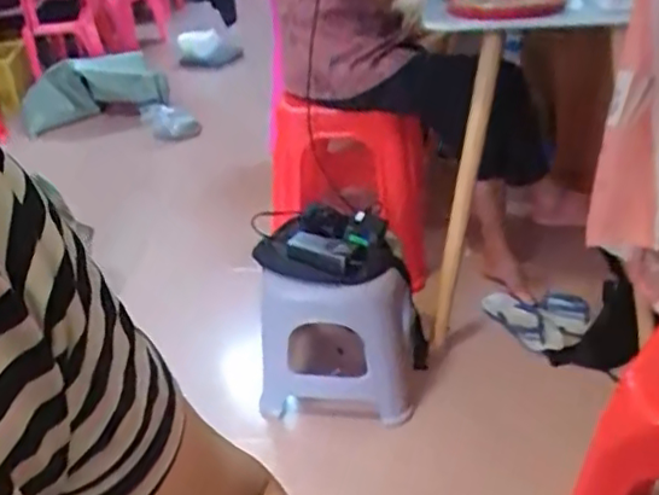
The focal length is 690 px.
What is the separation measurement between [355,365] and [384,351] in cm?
28.3

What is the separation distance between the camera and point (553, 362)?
1.502 meters

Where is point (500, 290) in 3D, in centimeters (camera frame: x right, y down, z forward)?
(41.0, 10.3, 166.8)

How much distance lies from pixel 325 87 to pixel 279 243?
364 millimetres

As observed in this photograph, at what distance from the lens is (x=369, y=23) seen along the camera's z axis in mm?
1212

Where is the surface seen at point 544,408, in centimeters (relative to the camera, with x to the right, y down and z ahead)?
(46.3, 34.6, 149.2)

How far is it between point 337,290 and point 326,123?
1.348 feet

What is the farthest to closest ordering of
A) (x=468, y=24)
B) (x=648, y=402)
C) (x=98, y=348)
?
(x=468, y=24) → (x=648, y=402) → (x=98, y=348)

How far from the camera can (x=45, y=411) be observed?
0.209m

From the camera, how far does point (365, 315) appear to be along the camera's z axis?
128.0cm

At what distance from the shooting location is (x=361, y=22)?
1212 mm

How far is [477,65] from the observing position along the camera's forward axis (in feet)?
3.912

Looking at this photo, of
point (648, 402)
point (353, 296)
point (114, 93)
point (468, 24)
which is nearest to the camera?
point (648, 402)

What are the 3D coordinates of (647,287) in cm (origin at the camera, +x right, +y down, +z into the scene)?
(66.3, 8.4, 144.8)

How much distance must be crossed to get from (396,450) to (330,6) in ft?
3.498

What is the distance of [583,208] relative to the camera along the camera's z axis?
62.73 inches

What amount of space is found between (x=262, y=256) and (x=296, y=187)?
29.5 centimetres

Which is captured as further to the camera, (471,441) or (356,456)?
(356,456)

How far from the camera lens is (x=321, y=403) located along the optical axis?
141.6 cm

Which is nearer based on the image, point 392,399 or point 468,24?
point 468,24

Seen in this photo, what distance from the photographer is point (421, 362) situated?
58.62 inches

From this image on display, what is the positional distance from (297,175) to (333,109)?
209 mm

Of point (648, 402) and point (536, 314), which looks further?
point (536, 314)
